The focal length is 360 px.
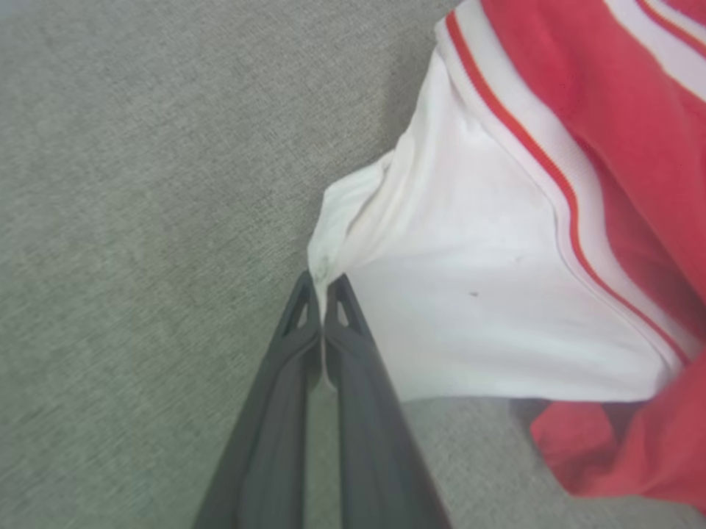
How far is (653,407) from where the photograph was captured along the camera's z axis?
0.387 feet

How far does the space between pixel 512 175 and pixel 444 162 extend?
0.081 feet

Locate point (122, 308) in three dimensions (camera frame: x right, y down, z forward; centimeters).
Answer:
(-7.5, 1.4, 11.4)

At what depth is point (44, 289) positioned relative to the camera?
11.1 centimetres

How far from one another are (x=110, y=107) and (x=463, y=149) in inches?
5.15

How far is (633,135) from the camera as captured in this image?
10.4 centimetres

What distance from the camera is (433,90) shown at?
0.120m

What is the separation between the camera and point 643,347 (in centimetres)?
12.4

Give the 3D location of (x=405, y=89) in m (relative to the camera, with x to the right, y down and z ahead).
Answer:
(0.022, -0.072, 0.146)

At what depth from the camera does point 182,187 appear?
0.125m

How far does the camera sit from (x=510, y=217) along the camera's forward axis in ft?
0.414

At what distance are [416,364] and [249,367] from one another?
5.5 centimetres

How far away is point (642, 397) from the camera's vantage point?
0.122m

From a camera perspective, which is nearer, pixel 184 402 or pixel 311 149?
pixel 184 402

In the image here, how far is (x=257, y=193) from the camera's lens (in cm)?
12.8

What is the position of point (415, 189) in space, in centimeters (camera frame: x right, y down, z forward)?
(2.1, -2.5, 12.1)

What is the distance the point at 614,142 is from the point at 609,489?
111mm

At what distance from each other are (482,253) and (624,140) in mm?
53

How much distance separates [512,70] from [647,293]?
0.289ft
